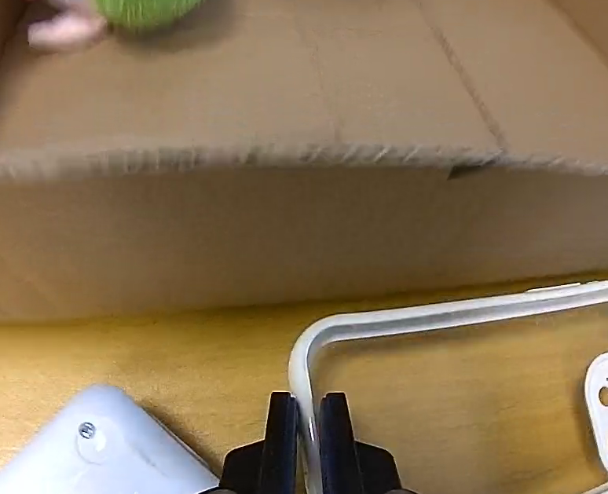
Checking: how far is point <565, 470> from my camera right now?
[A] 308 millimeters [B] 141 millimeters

[B]

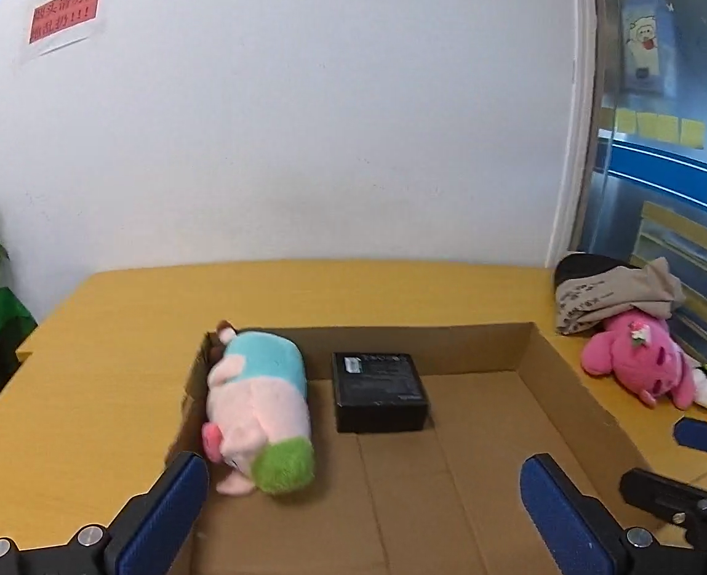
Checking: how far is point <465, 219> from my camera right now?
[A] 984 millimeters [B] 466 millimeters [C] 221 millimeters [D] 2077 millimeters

[A]

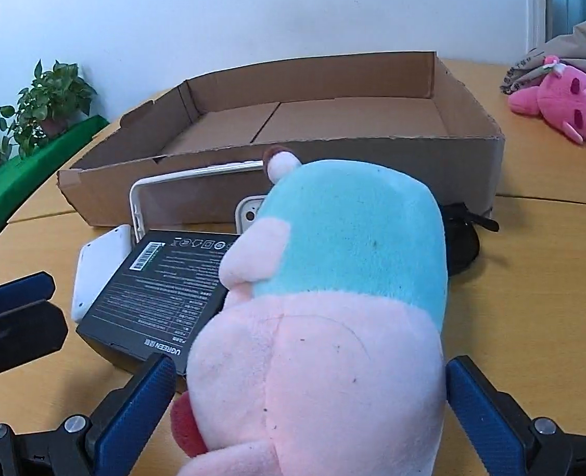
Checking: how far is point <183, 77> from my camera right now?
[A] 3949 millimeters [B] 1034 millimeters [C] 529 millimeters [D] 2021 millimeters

[B]

